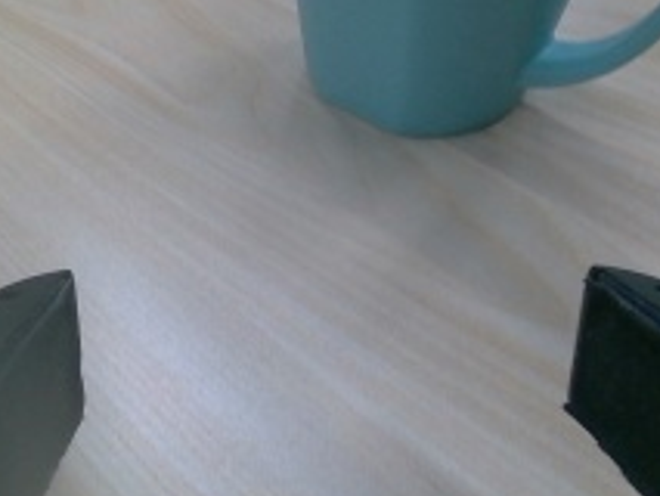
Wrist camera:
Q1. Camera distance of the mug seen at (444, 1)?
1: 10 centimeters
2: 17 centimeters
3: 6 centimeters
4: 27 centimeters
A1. 2

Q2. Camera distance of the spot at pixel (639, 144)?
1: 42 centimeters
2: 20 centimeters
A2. 2

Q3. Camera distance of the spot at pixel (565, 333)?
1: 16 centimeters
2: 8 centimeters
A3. 1

